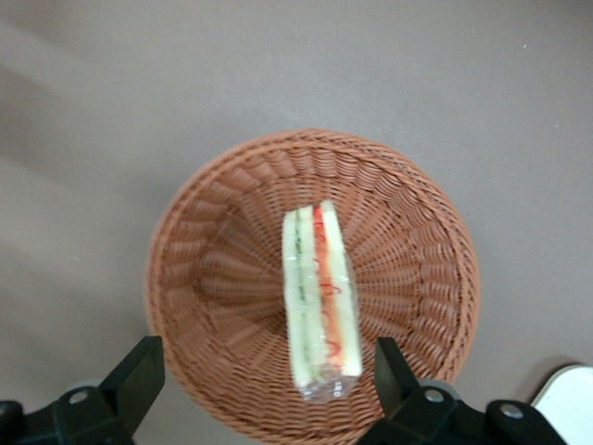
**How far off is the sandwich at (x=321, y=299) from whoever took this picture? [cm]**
26.9 cm

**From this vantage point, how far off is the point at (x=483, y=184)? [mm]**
346 mm

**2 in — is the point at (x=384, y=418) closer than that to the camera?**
No

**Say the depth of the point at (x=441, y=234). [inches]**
12.0 in

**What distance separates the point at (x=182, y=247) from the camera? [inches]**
13.2 in

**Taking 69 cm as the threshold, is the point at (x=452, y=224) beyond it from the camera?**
No

